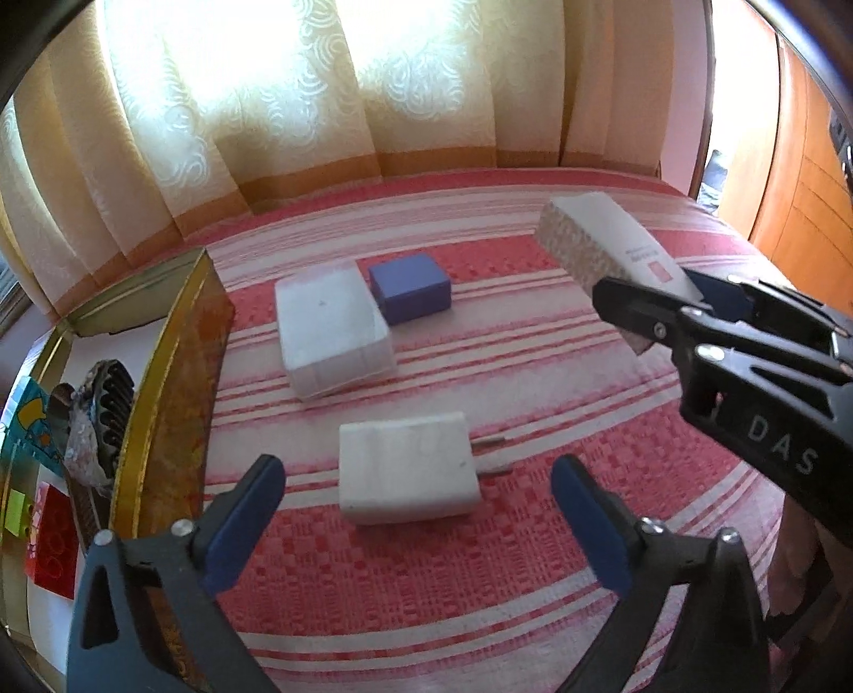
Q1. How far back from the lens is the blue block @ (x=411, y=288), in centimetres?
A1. 17.0 centimetres, roughly.

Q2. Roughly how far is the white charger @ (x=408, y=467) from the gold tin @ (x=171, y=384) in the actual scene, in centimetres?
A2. That's roughly 11.0 centimetres.

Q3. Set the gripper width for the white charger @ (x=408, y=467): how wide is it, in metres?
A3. I'd estimate 0.046 metres.

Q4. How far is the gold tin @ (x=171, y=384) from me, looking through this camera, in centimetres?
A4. Its depth is about 11.4 centimetres.

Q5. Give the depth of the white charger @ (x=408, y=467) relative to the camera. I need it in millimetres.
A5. 105 millimetres from the camera.

